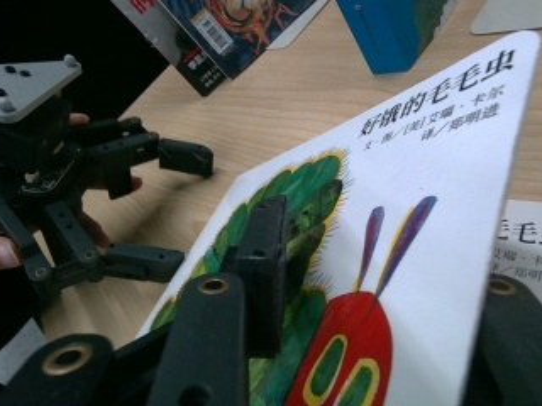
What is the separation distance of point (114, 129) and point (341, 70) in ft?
0.56

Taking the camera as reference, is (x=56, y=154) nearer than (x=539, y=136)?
No

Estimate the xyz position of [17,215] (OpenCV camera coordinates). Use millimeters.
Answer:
(-135, 7, 209)

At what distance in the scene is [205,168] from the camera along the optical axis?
281 millimetres

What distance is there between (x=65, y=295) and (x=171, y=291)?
0.17 m

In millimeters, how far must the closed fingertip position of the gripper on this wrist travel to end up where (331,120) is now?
143

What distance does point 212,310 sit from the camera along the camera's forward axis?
6.5 cm

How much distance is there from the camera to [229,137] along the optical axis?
309 mm

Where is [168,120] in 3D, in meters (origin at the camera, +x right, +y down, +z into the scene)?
(-0.113, -0.092, 0.422)

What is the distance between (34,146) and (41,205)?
33 mm

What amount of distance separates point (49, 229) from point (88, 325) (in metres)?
0.09

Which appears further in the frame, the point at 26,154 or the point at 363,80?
the point at 363,80

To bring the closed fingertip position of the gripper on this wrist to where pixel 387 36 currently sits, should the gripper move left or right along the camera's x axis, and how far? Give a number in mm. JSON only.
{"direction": "right", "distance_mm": 49}

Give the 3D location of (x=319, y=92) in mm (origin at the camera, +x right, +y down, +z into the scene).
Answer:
(36, -82, 269)

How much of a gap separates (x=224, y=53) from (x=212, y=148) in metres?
0.12

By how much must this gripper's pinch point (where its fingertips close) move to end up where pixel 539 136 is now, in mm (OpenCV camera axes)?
(93, -35, 33)

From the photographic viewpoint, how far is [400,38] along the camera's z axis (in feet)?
0.69

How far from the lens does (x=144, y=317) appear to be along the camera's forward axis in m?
0.23

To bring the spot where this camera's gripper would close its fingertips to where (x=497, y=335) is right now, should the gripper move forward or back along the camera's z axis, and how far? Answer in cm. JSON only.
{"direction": "back", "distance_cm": 5.7}

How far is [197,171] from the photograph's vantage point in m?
0.28

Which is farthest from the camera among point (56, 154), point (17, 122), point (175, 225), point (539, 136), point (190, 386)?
point (175, 225)

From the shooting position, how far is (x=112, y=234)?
332mm

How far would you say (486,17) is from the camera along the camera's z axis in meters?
0.21

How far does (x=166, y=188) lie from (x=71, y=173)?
89mm

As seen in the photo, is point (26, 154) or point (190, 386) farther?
point (26, 154)

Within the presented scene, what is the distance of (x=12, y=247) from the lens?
8.27 inches

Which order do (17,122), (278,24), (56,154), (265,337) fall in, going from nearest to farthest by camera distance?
(265,337) < (17,122) < (56,154) < (278,24)
